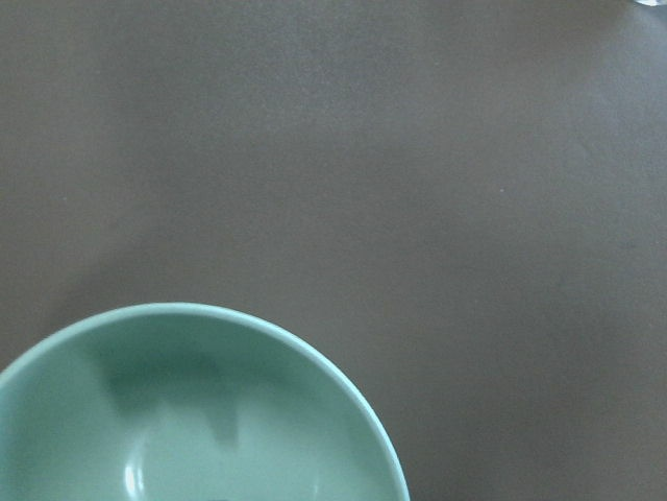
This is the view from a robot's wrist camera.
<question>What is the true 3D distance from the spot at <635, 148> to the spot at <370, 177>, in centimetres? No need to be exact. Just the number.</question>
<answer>11</answer>
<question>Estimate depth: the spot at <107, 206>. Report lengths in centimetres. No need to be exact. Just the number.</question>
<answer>19</answer>
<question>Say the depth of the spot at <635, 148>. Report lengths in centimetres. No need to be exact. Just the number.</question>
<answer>20</answer>
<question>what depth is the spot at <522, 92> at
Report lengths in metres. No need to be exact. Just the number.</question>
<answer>0.20</answer>
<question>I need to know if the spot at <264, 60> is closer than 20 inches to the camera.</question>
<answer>yes</answer>
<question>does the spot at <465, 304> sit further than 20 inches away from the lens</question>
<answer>no</answer>
